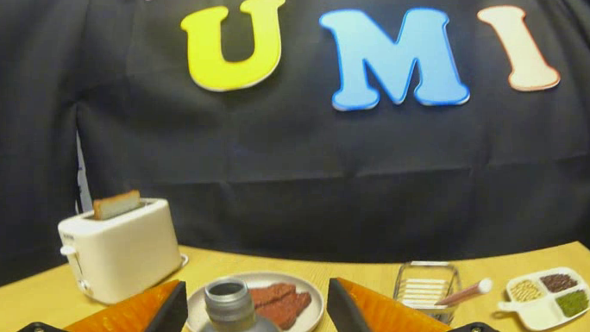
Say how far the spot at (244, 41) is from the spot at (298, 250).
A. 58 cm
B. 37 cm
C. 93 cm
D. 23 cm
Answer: A.
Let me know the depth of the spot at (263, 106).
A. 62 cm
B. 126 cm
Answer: A.
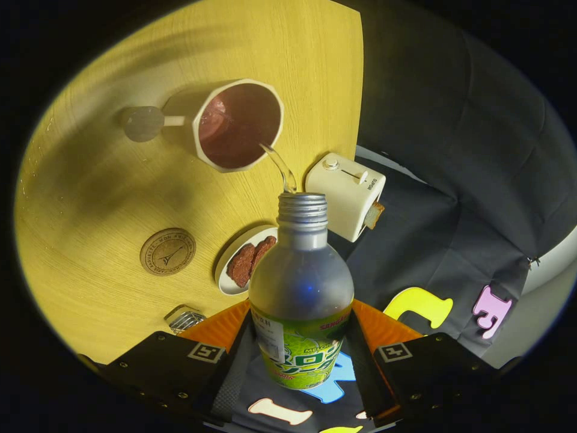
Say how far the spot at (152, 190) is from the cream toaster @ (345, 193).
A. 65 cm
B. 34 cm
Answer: B.
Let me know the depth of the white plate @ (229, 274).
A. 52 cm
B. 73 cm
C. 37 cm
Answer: C.
